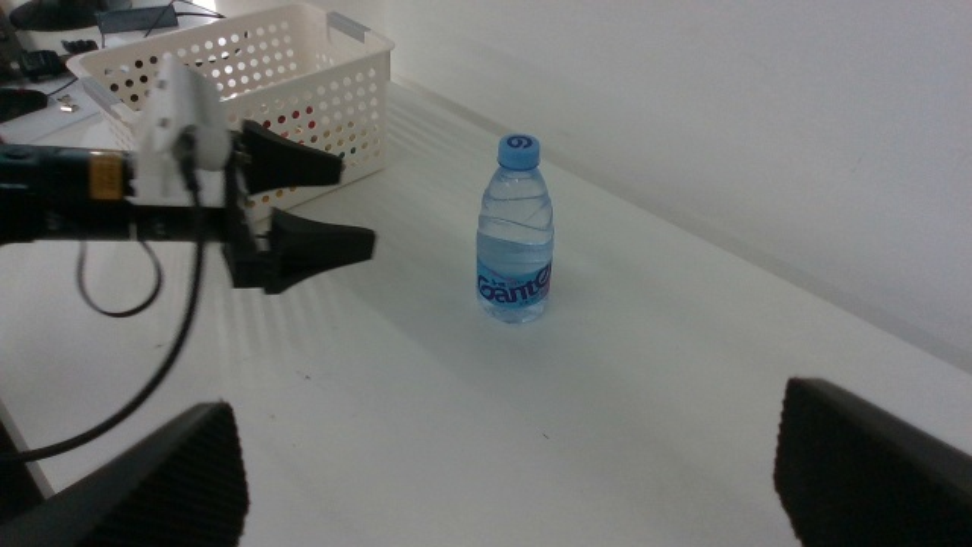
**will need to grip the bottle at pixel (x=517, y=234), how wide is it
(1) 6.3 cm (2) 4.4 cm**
1

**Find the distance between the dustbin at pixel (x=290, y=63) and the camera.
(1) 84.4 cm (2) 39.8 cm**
1

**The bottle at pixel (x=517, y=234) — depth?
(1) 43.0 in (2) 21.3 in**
2

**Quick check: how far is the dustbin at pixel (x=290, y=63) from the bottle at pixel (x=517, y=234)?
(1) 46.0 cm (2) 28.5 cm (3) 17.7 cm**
1

